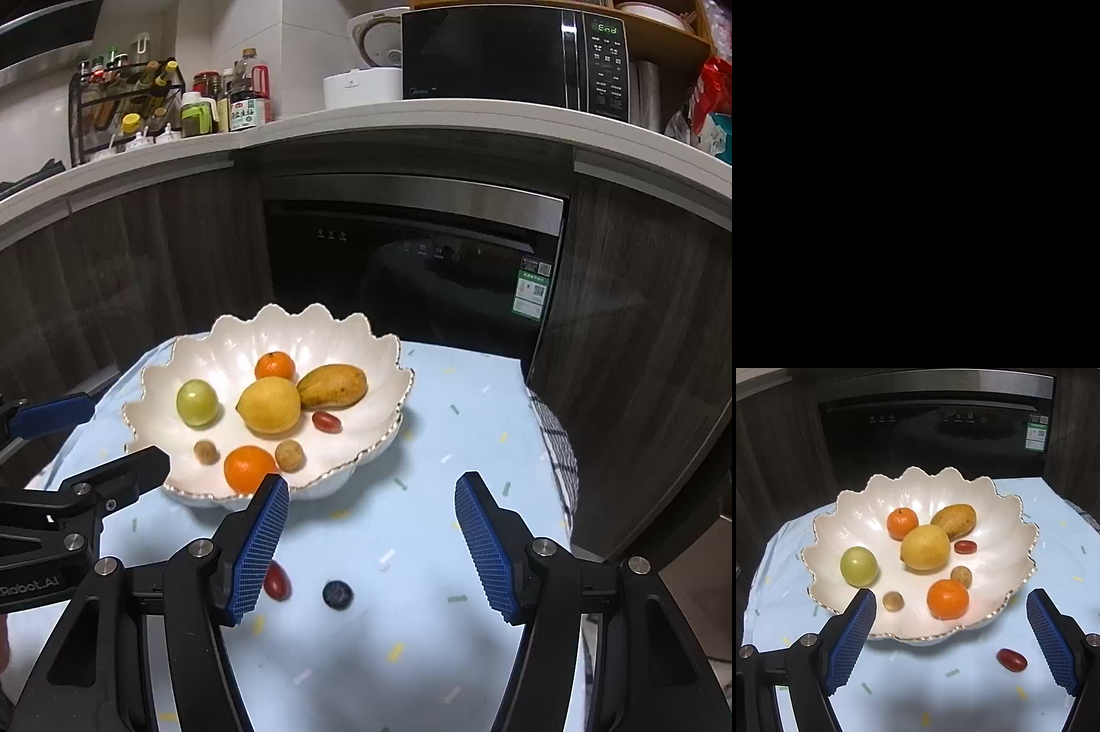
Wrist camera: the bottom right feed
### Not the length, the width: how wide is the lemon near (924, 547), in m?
0.060 meters

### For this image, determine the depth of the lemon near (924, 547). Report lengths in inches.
10.9 inches

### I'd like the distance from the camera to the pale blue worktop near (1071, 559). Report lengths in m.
0.317 meters

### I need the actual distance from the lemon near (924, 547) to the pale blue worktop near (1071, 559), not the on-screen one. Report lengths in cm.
21.0 centimeters

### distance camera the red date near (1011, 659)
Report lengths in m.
0.208 meters

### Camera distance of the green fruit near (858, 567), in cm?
26.3 centimeters

